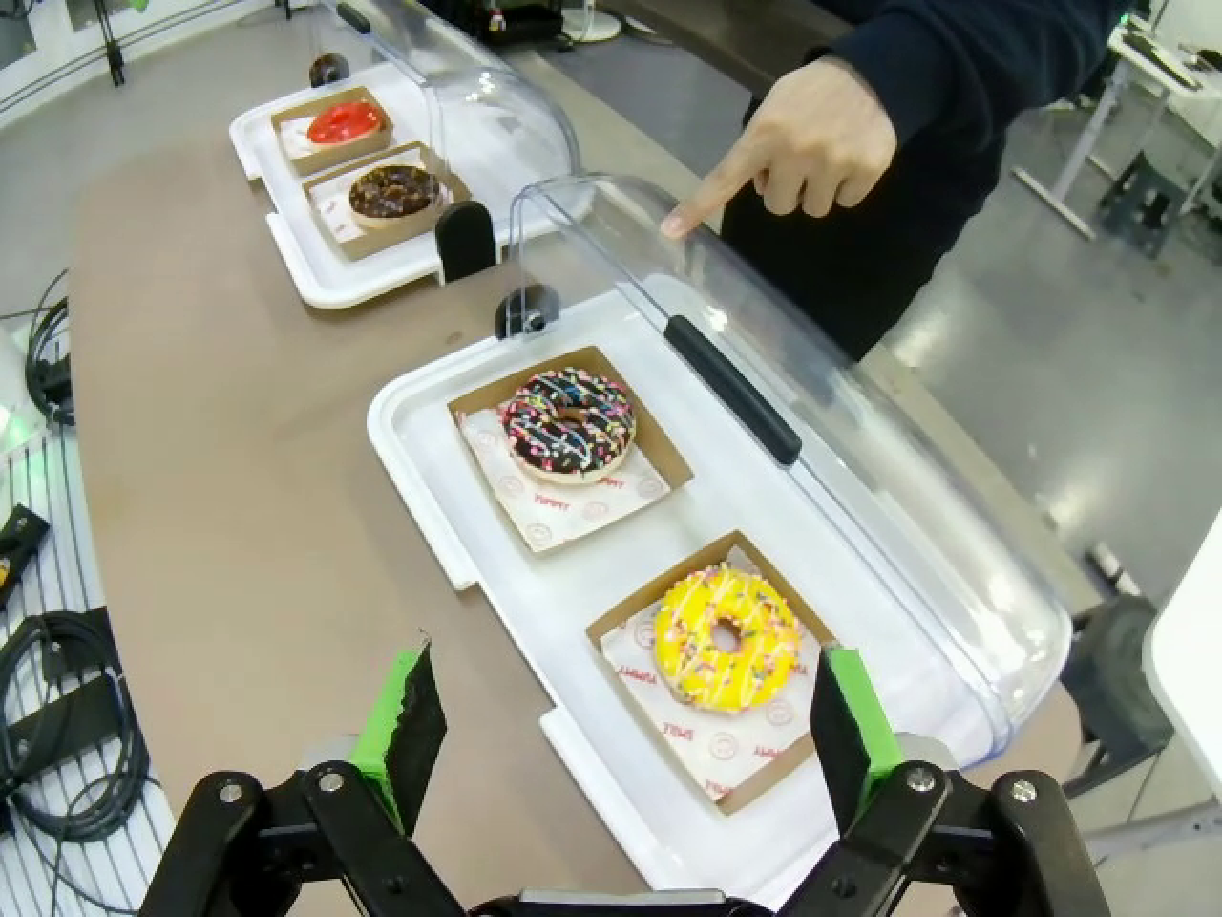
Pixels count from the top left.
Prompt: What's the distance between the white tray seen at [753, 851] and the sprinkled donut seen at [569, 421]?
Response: 31.9 cm

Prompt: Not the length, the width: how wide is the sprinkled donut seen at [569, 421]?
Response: 9.5 cm

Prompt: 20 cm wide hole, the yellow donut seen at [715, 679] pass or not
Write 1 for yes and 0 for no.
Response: 1

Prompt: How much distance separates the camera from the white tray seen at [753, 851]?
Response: 36.9 cm

